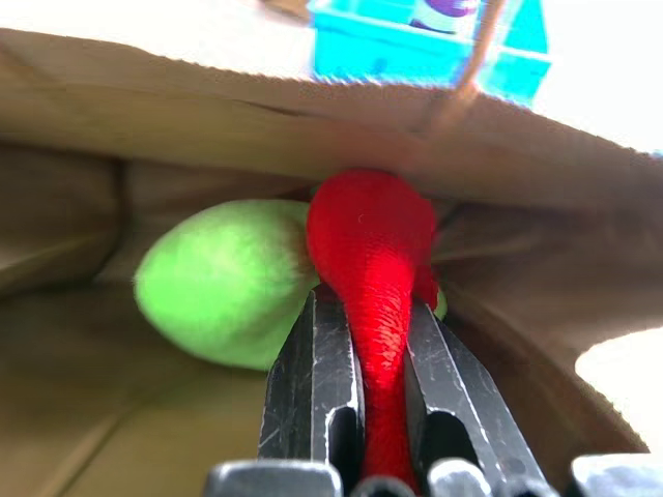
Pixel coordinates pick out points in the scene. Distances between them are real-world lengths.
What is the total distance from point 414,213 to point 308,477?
56 millimetres

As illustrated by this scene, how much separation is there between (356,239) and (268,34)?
0.445 meters

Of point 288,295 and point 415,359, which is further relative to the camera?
point 288,295

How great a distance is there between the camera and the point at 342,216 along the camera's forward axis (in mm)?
85

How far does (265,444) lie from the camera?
6.0 centimetres

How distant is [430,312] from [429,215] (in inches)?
0.97

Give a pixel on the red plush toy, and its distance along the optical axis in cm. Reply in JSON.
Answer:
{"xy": [373, 250], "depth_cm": 7.9}

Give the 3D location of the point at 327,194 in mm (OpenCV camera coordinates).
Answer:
(0, -12, 89)

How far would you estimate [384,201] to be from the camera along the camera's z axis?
8.6 cm

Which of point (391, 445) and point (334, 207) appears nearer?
point (391, 445)

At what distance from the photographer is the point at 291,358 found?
2.70 inches

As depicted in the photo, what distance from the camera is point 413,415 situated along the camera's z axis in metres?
0.062

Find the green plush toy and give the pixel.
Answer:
(223, 281)

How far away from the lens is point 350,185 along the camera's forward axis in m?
0.088

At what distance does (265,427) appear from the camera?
6.2cm

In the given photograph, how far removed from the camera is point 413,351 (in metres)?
0.066

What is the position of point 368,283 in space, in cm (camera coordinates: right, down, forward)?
(0.8, 0.6, 7.5)
